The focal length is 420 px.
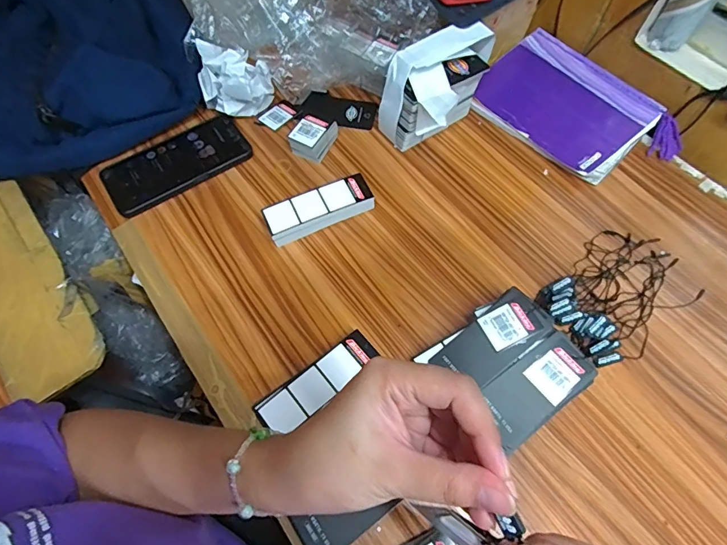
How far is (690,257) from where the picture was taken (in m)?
0.473

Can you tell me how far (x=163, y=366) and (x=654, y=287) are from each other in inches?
25.21

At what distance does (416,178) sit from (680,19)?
338 millimetres

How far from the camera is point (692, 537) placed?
1.175 ft

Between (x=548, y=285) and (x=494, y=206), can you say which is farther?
(x=494, y=206)

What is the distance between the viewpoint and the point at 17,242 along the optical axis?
0.462m

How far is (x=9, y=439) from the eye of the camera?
249mm

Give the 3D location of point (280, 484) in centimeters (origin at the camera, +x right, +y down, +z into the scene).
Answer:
(-4.0, 10.2, 20.3)

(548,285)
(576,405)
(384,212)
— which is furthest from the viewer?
(384,212)

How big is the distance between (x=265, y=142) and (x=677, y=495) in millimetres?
558

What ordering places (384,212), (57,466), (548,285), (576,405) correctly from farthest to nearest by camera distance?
(384,212), (548,285), (576,405), (57,466)

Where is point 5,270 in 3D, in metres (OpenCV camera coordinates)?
(-0.389, -0.003, 0.449)

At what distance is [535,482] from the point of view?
1.219ft

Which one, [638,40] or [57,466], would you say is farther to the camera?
[638,40]

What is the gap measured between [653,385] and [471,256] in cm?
21.0

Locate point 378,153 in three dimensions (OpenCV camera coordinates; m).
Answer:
(0.018, -0.152, 0.539)

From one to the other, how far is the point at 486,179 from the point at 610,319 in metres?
0.209

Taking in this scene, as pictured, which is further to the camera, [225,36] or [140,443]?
[225,36]

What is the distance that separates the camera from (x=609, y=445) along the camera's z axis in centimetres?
39.0

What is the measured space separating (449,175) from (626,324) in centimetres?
25.4

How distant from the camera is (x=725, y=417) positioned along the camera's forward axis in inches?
15.79

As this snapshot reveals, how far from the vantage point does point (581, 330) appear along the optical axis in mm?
427

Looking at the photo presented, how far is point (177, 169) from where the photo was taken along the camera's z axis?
0.509m
